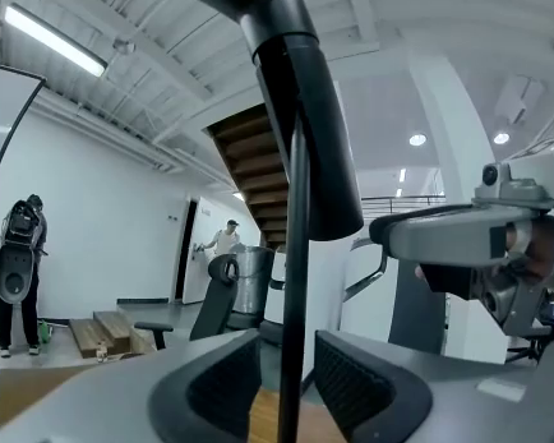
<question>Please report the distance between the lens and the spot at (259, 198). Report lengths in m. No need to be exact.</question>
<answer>Around 2.89 m.</answer>
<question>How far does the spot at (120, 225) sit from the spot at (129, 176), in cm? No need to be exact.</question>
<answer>The distance is about 78 cm.</answer>
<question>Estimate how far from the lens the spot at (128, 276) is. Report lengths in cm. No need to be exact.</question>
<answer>Close to 256 cm.</answer>
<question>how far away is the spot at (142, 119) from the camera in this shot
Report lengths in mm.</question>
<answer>Looks like 2361 mm.</answer>
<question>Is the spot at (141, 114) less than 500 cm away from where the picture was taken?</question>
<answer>yes</answer>
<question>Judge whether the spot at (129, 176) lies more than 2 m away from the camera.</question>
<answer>yes</answer>
